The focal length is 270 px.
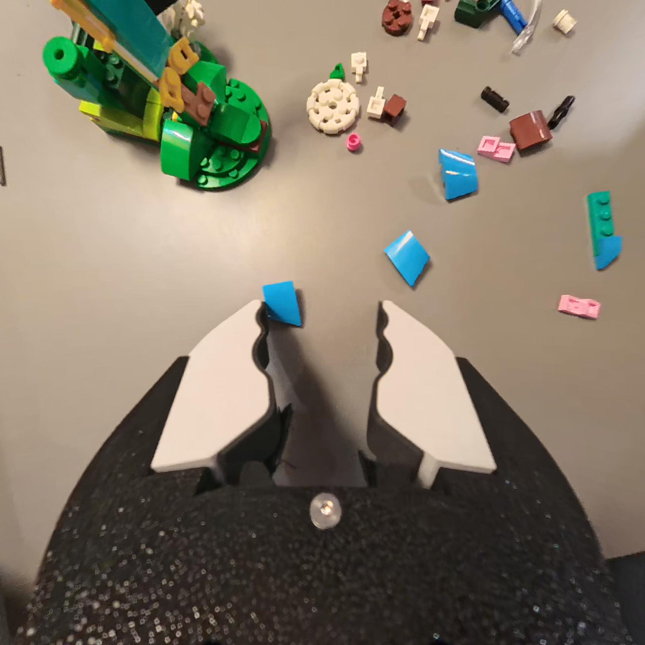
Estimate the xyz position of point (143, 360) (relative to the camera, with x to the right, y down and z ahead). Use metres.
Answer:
(-0.101, 0.021, 0.154)

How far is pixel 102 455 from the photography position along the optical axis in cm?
6.2

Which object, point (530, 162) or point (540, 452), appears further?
point (530, 162)

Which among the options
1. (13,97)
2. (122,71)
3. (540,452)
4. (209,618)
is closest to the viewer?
(209,618)

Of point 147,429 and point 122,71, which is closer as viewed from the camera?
point 147,429

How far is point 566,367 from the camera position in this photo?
0.14 metres

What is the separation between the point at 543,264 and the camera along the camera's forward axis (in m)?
0.14

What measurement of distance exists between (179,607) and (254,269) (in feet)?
0.44

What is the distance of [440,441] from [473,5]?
0.695 feet

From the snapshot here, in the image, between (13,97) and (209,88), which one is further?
(13,97)

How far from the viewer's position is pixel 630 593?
0.14 m

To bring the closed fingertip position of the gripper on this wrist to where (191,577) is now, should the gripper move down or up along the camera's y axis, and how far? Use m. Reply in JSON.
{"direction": "down", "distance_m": 0.049}

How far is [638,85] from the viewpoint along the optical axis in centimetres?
14.1

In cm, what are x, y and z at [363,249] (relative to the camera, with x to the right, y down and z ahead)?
(2.3, -4.0, 14.8)

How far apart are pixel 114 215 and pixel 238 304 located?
90 mm

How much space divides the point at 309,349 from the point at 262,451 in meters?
0.08

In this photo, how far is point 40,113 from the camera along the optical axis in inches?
6.33

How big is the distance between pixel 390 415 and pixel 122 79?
189mm

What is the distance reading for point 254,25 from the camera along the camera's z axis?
155 mm

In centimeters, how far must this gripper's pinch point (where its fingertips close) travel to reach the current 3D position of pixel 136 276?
10.9

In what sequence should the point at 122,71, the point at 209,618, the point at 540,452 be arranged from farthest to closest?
the point at 122,71, the point at 540,452, the point at 209,618

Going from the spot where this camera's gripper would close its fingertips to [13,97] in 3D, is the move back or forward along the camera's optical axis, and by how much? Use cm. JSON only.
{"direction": "forward", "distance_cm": 1.8}

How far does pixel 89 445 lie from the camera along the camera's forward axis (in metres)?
0.15

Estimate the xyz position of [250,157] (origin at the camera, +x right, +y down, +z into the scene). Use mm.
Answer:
(-39, -91, 148)

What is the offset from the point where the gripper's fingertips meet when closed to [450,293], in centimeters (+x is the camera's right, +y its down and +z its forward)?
(6.8, -0.6, 0.0)

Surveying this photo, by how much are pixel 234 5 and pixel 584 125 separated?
204 millimetres

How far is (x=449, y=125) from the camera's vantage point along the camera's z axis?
14.7 cm
